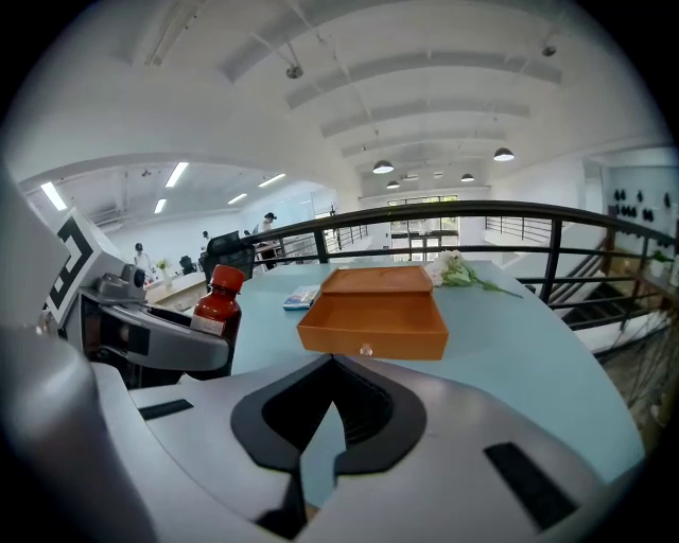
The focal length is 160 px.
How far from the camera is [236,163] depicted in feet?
7.325

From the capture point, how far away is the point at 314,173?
359.4cm

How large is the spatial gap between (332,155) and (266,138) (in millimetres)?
2023

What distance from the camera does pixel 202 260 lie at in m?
1.115

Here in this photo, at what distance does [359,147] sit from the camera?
3.663 metres

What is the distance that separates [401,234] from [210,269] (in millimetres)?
5369

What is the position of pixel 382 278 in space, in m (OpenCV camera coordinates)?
(0.113, 0.007, 0.376)

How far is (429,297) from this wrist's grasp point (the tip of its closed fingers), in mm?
267

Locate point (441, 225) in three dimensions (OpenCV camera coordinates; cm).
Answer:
(338.6, -160.0, 443.1)

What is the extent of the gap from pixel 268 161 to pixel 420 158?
4412 mm

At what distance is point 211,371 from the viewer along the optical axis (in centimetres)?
9.7

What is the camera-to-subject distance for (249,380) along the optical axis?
0.208 feet

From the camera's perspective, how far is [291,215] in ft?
15.409

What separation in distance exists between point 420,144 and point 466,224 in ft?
8.973

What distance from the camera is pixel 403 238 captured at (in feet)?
16.889

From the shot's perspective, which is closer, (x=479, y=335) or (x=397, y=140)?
(x=479, y=335)

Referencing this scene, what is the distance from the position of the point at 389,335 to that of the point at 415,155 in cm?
582.1

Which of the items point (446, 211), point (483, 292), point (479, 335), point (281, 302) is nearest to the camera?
point (479, 335)

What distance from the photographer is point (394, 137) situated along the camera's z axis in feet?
10.847

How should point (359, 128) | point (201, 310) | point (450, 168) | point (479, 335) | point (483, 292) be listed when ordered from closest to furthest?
point (201, 310) → point (479, 335) → point (483, 292) → point (359, 128) → point (450, 168)

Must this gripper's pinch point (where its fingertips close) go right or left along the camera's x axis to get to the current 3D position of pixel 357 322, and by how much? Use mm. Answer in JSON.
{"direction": "right", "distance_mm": 53}

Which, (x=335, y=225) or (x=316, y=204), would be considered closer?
(x=335, y=225)

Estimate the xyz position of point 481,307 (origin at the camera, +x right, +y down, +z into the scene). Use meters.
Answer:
(0.338, 0.073, 0.293)

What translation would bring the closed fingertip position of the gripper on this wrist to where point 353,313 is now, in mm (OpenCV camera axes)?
(49, 34, 254)

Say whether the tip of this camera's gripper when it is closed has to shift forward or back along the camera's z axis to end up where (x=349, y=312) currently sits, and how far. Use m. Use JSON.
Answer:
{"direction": "forward", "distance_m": 0.260}

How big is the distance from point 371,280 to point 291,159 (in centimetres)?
376.6

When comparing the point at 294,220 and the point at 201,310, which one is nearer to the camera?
the point at 201,310
